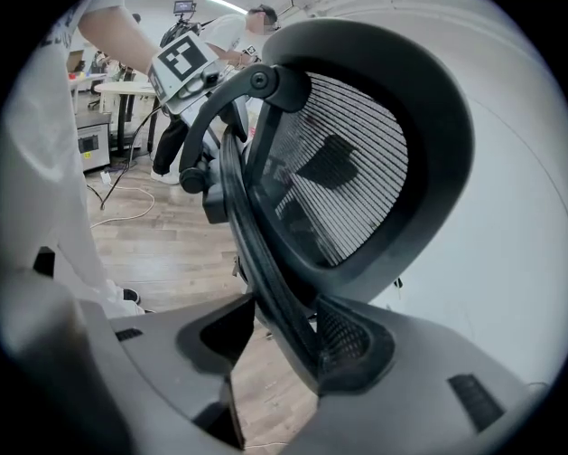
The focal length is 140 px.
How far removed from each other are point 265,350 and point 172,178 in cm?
180.5

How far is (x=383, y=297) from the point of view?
1.522 ft

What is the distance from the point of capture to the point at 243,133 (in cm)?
22.5

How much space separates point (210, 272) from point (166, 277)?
30.3cm

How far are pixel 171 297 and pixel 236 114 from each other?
0.98 meters

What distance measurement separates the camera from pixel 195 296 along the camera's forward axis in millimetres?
734

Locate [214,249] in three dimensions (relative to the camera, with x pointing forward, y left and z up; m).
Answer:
(1.013, 0.557, -0.175)

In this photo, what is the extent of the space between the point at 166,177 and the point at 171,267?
0.95m

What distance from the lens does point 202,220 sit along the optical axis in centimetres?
109.2

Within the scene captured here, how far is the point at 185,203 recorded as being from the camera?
1.07 m

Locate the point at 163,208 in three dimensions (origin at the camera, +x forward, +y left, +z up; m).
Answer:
(0.912, 1.004, 0.155)

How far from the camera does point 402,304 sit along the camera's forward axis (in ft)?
1.80

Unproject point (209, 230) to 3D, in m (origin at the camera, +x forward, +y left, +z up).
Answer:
(1.082, 0.636, -0.025)

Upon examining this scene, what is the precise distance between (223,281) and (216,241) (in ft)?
1.13

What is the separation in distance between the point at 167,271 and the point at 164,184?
86.4 centimetres

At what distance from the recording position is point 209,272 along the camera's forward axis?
880 mm

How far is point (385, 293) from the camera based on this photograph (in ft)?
1.61

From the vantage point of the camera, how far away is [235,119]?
203 millimetres
